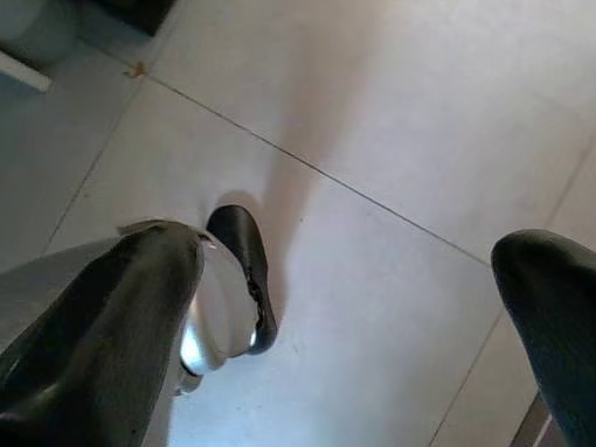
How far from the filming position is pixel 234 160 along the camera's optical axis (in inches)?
25.32

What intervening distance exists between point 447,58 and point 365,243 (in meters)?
0.282

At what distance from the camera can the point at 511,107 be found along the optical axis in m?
0.641

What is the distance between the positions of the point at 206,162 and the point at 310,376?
0.323m

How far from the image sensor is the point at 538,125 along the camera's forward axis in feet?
2.108

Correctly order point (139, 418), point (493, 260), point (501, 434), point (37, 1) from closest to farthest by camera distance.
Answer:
point (139, 418) < point (493, 260) < point (37, 1) < point (501, 434)

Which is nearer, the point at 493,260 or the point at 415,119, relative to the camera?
the point at 493,260

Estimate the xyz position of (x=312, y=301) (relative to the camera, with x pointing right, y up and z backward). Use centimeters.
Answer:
(2.1, -10.6, -64.3)

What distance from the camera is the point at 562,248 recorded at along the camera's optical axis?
3.30 inches

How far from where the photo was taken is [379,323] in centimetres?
64.1

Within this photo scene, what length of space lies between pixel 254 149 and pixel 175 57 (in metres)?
0.169

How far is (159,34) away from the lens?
0.642 meters

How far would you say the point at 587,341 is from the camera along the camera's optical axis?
72mm

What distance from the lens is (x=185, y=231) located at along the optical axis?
10.3cm

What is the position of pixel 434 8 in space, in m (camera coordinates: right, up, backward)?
(0.192, 0.302, -0.639)

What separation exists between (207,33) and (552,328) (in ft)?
2.130

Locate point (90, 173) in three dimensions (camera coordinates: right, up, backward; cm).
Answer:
(-28.5, 6.9, -64.8)

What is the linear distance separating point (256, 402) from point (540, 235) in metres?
0.604

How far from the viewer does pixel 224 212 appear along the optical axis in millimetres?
626

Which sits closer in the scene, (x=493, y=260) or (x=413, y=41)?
(x=493, y=260)

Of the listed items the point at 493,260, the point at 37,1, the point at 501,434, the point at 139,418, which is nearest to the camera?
the point at 139,418

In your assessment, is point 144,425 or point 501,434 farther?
point 501,434

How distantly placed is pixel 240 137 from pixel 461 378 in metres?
0.446
